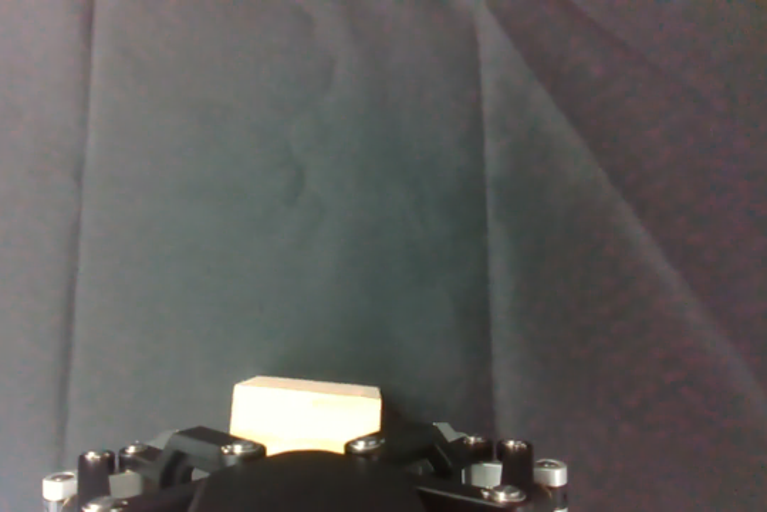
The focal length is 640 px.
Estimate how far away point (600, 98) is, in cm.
33.4
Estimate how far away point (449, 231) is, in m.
0.329
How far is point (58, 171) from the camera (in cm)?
34.5
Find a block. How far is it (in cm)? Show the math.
Pixel: (291, 413)
Edge pixels: (232, 413), (379, 423)
Size in pixels = sqrt((379 - 232)**2 + (423 - 413)**2) = 147 px
Physical size ~ 6.1 cm
Depth = focal length * physical size / size in pixels = 640 * 6.1 / 147 = 26.6 cm
